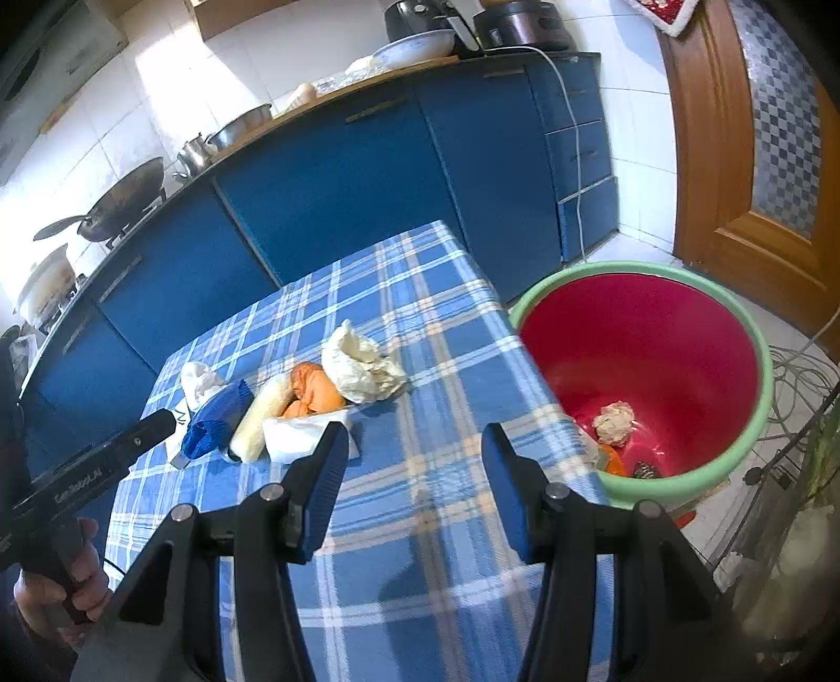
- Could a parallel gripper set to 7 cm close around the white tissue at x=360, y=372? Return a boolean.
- True
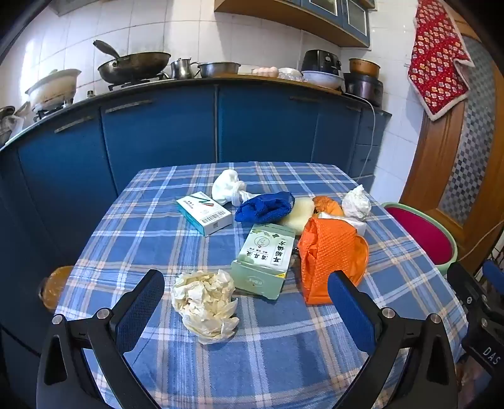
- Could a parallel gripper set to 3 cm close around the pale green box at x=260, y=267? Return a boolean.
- False
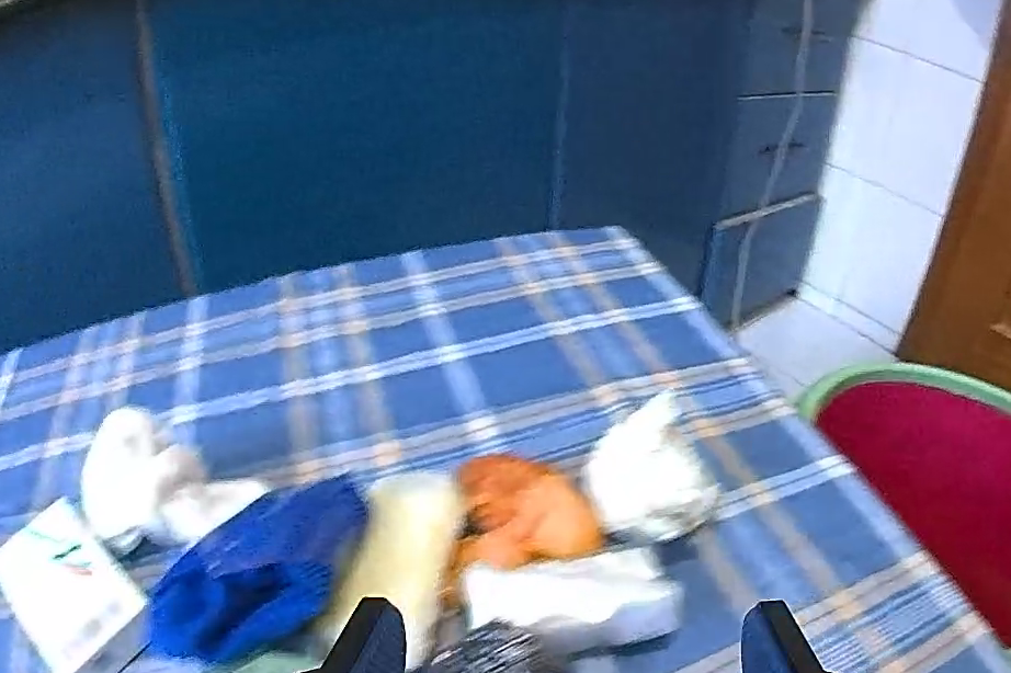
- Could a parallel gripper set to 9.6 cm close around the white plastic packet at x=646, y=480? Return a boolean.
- True
